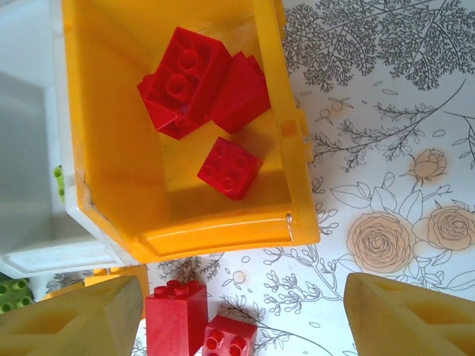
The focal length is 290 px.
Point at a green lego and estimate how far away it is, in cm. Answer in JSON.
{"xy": [15, 294], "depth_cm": 25.2}
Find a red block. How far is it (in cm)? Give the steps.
Position in the image: (177, 307)
Edge pixels: (146, 318), (207, 318)
Size in the image = 207 − 146 = 61 px
Physical size ≈ 4.2 cm
Depth = focal length × physical size ÷ size in the image = 290 × 4.2 ÷ 61 = 20.0 cm
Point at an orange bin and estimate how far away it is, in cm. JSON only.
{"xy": [141, 190], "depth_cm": 19.4}
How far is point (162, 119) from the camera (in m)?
0.191
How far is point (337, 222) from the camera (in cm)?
19.0
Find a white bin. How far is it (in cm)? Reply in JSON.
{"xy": [25, 40], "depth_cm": 20.6}
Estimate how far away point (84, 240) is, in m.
0.198
